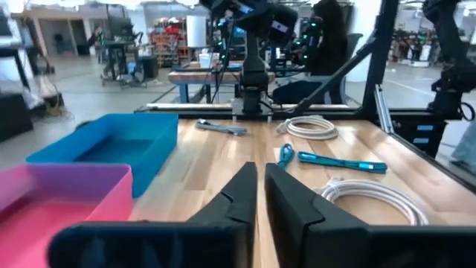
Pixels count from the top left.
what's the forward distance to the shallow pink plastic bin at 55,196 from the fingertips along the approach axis About 22 cm
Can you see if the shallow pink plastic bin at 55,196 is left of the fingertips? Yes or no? Yes
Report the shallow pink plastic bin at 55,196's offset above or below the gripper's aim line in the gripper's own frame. Down: 16 cm
